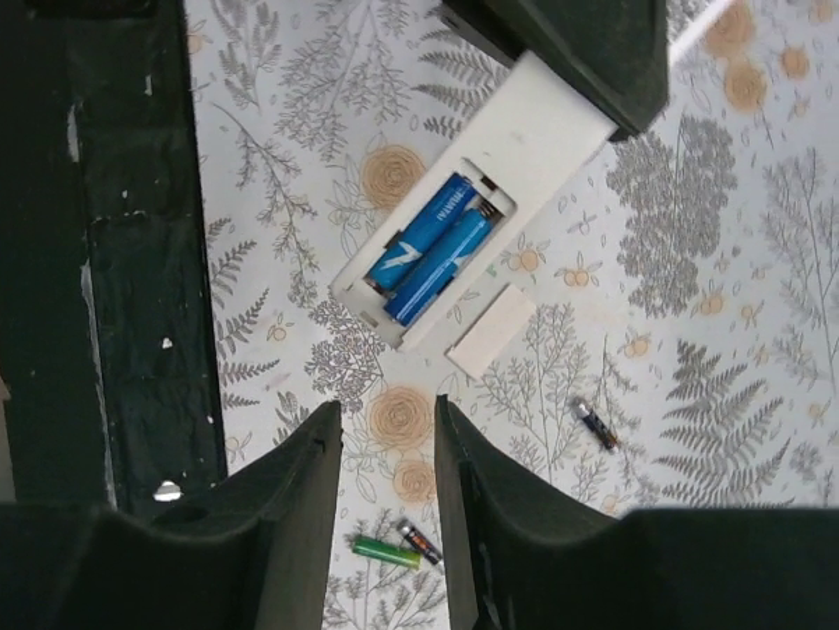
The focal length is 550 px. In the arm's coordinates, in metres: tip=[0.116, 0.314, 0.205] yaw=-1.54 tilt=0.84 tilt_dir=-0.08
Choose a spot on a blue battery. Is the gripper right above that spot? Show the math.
Blue battery: at (440, 213)
Spot straight below the gripper: (352, 361)
Gap right in the image ≈ 0.019 m
Gap up in the image ≈ 0.058 m
Image right, in the arm's axes = (cos(yaw), sin(yaw)) = (cos(-1.54), sin(-1.54)) = (0.031, -1.000)
Image up, in the arm's axes = (-sin(yaw), cos(yaw)) = (1.000, 0.031)
Move = gap right · image right + gap up · image up = 0.019 · (0.031, -1.000) + 0.058 · (1.000, 0.031) = (0.059, -0.017) m
Goal = tip + move = (0.116, 0.314) + (0.059, -0.017) = (0.175, 0.297) m
Distance to move = √(0.059² + (-0.017)²) = 0.061 m
Lined up (within 0.02 m)? 0.061 ≥ 0.02, so no
